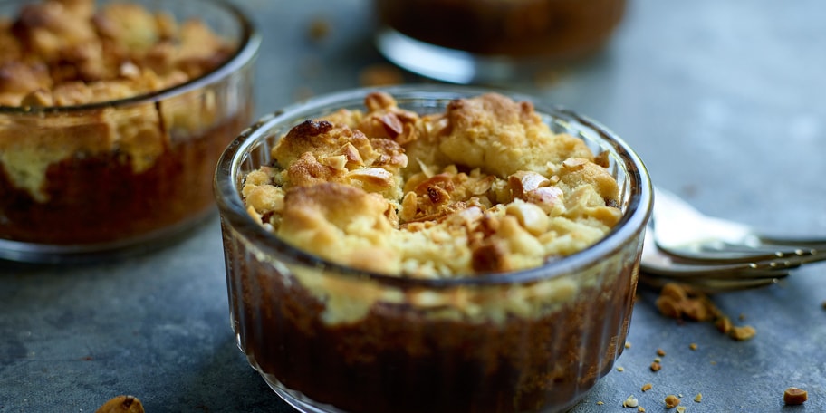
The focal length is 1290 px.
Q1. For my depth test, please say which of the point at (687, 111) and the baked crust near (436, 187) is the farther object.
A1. point at (687, 111)

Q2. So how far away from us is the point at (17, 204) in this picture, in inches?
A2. 12.3

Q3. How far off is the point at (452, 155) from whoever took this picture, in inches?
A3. 11.6

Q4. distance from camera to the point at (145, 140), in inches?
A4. 12.5

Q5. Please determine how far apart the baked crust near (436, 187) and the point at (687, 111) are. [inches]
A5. 6.1

